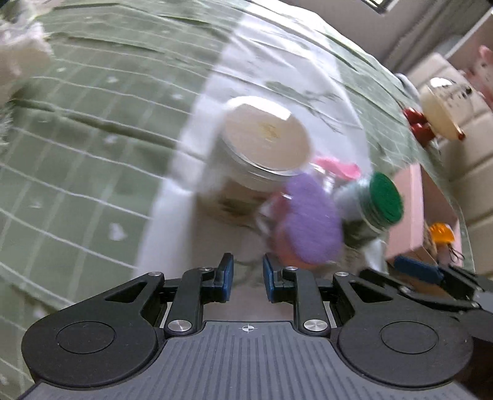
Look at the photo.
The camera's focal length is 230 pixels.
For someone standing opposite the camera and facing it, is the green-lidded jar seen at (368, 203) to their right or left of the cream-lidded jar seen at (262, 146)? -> left
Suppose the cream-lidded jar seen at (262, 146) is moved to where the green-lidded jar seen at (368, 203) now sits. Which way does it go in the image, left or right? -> right
